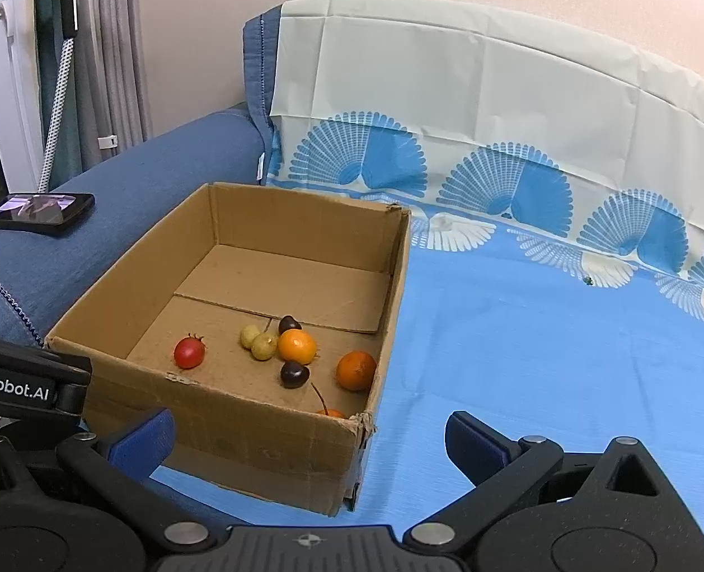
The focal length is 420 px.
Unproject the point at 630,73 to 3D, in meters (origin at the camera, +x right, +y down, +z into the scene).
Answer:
(0.554, -0.421, 0.607)

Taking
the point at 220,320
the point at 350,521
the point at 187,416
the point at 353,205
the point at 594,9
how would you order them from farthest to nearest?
the point at 594,9 → the point at 353,205 → the point at 220,320 → the point at 350,521 → the point at 187,416

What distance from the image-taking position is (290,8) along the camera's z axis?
712mm

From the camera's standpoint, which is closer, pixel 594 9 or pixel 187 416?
pixel 187 416

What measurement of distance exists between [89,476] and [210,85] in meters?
1.148

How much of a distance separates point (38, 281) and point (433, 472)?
17.16 inches

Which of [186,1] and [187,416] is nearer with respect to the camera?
[187,416]

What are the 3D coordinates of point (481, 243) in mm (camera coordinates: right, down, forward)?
(233, -78, 726)

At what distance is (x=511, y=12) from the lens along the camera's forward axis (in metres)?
0.637

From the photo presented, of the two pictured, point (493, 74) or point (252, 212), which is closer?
point (252, 212)

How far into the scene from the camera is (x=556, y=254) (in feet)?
2.346

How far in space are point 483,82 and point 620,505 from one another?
78.8 cm

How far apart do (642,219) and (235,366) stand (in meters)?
0.807

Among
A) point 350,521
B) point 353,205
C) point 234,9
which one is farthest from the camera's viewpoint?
point 234,9

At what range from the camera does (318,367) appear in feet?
1.425

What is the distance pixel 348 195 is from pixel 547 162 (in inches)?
15.81

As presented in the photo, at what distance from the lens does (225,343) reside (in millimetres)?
451

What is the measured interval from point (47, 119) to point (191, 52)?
0.423 meters

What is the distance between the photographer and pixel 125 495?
0.060 m

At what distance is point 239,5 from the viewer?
0.858 m

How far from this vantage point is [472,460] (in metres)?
0.111

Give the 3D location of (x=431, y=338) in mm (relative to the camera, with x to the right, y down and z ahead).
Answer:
(102, 67, 529)

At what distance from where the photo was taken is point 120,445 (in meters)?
0.087
